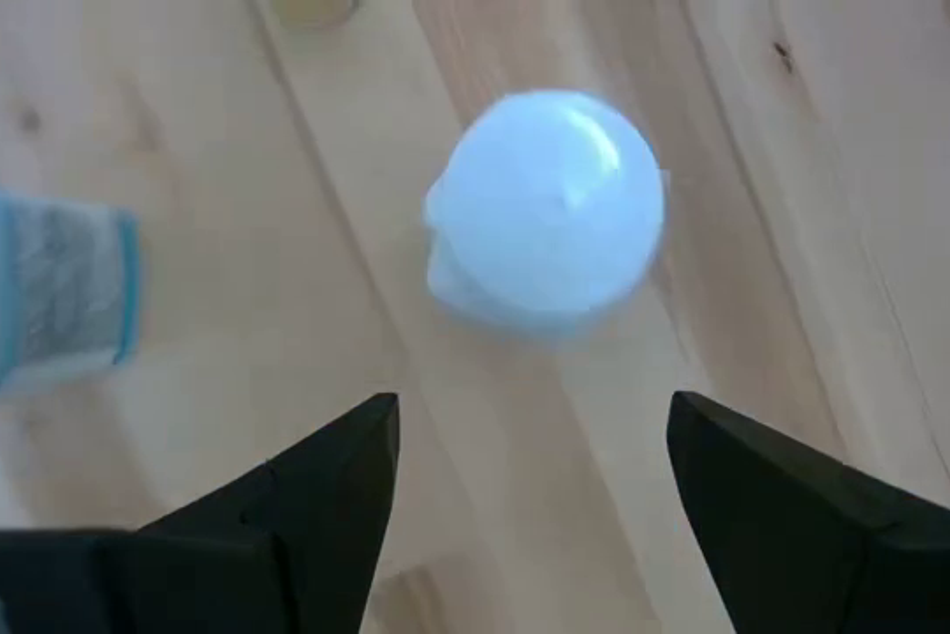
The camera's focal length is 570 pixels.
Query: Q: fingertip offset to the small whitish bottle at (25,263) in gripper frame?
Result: 119 mm left, 22 mm up, 33 mm forward
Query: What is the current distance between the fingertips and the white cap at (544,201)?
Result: 41 mm
